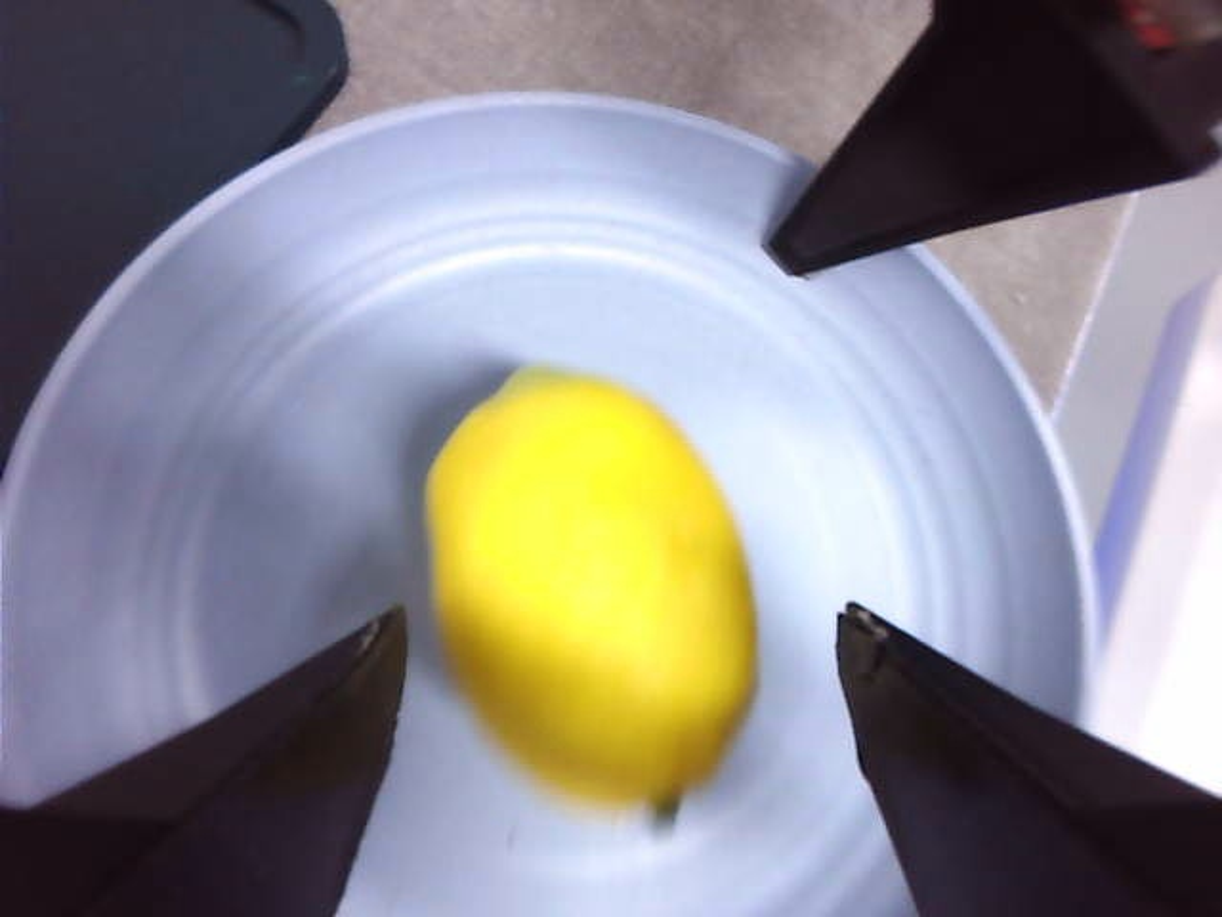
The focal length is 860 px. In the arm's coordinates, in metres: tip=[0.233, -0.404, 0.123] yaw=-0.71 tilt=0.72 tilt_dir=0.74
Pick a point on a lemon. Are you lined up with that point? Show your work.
Lemon: at (589, 583)
Spot straight below the gripper: (611, 656)
Error right in the picture ~ -0.005 m
Error up in the picture ~ 0.013 m
Picture right, in the arm's axes = (cos(yaw), sin(yaw)) = (cos(-0.71), sin(-0.71)) = (0.758, -0.652)
Picture up, in the arm's axes = (-sin(yaw), cos(yaw)) = (0.652, 0.758)
Move = error right * picture right + error up * picture up = -0.005 * (0.758, -0.652) + 0.013 * (0.652, 0.758) = (0.005, 0.013) m
Target = tip + move = (0.233, -0.404) + (0.005, 0.013) = (0.238, -0.391) m
Distance to move = sqrt(0.005**2 + 0.013**2) = 0.014 m
Lined up (within 0.02 m)? 0.014 < 0.02, so yes
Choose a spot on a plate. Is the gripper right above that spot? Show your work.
Plate: at (231, 423)
Spot straight below the gripper: (611, 656)
Error right in the picture ~ -0.086 m
Error up in the picture ~ 0.058 m
Picture right, in the arm's axes = (cos(yaw), sin(yaw)) = (cos(-0.71), sin(-0.71)) = (0.758, -0.652)
Picture up, in the arm's axes = (-sin(yaw), cos(yaw)) = (0.652, 0.758)
Move = error right * picture right + error up * picture up = -0.086 * (0.758, -0.652) + 0.058 * (0.652, 0.758) = (-0.027, 0.100) m
Target = tip + move = (0.233, -0.404) + (-0.027, 0.100) = (0.206, -0.304) m
Distance to move = sqrt((-0.027)**2 + 0.100**2) = 0.104 m
Lined up (within 0.02 m)? 0.104 >= 0.02, so no
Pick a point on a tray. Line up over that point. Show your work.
Tray: at (134, 134)
Spot straight below the gripper: (611, 656)
Error right in the picture ~ -0.134 m
Error up in the picture ~ 0.158 m
Picture right, in the arm's axes = (cos(yaw), sin(yaw)) = (cos(-0.71), sin(-0.71)) = (0.758, -0.652)
Picture up, in the arm's axes = (-sin(yaw), cos(yaw)) = (0.652, 0.758)
Move = error right * picture right + error up * picture up = -0.134 * (0.758, -0.652) + 0.158 * (0.652, 0.758) = (0.001, 0.207) m
Target = tip + move = (0.233, -0.404) + (0.001, 0.207) = (0.234, -0.197) m
Distance to move = sqrt(0.001**2 + 0.207**2) = 0.207 m
Lined up to begin with (within 0.02 m)? 0.207 >= 0.02, so no
